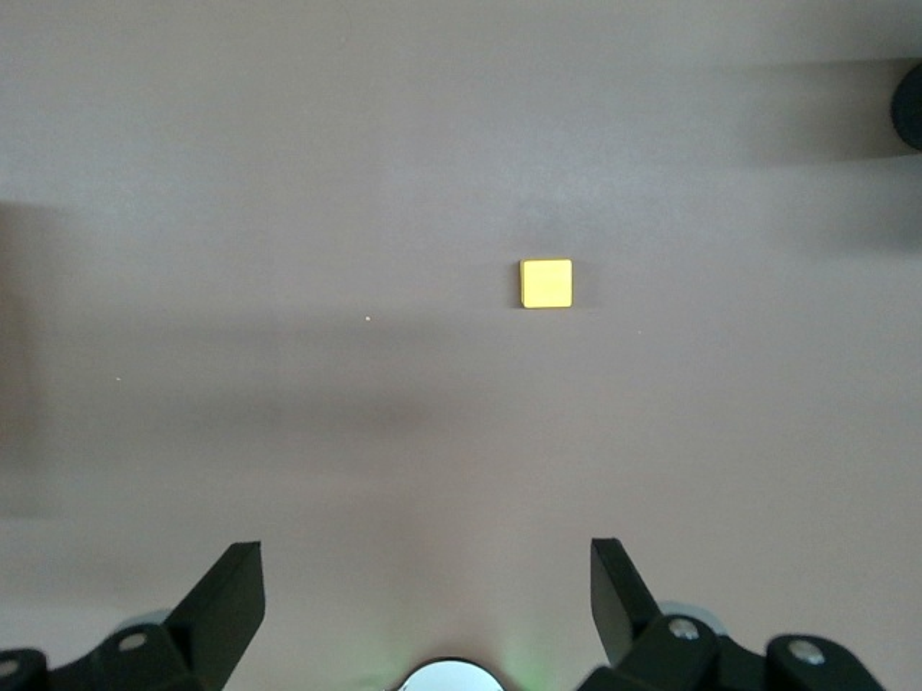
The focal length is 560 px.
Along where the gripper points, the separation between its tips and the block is 0.431 m.
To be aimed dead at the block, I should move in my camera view up.
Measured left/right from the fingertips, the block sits 0.102 m to the right.
